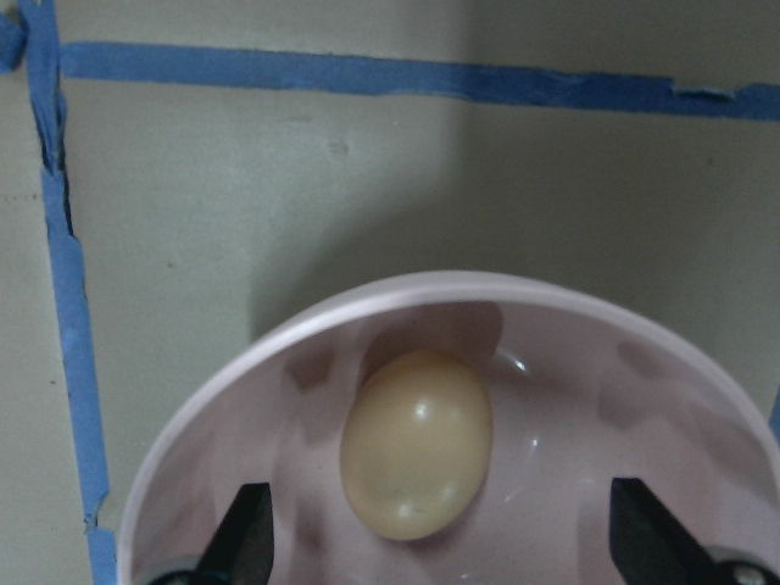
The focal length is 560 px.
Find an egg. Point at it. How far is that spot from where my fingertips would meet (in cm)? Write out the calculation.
Where the fingertips would meet: pixel (436, 496), depth ≈ 16.0 cm
Egg: pixel (417, 445), depth ≈ 15.8 cm
Ahead = object depth - fingertip depth = 15.8 - 16.0 = -0.2 cm
Right of the fingertips ≈ -0.6 cm
Down from the fingertips ≈ -1.5 cm
Total distance = √(ahead² + right² + down²) = √((-0.2)² + (-0.6)² + (-1.5)²) = 1.6 cm
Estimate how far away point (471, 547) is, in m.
0.193
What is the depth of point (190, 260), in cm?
17.1
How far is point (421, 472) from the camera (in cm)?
15.9
